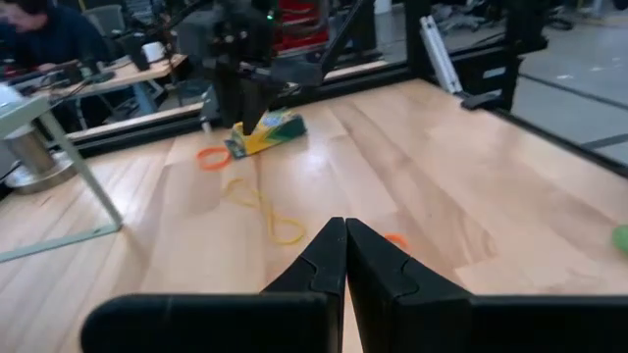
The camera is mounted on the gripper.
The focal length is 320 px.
How far off is the spot at pixel (334, 170) from whoever took this picture? Roughly is fine. Answer: Its depth is about 387 millimetres.
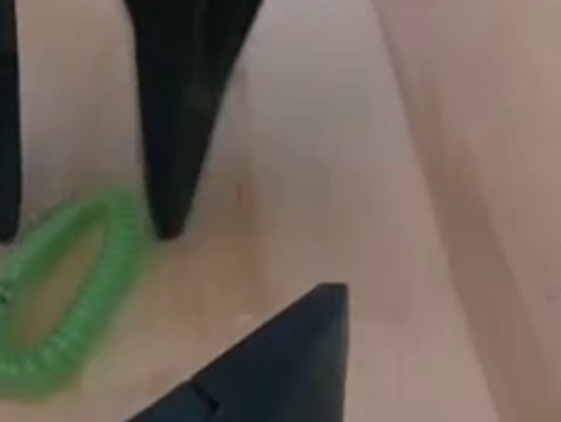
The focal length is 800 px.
How far off is the spot at pixel (99, 84) from whoever took this picture? Roughly is fine. Answer: Its depth is about 269 millimetres.
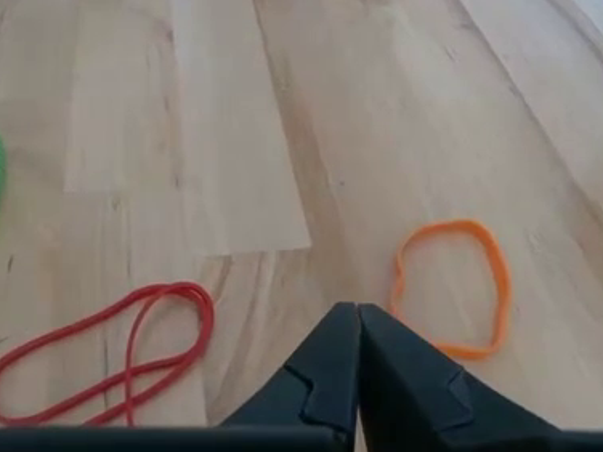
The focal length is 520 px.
How far off is the spot at pixel (461, 443) from whoever took this picture? Roughly is fine. Answer: Its depth is about 54 millimetres.
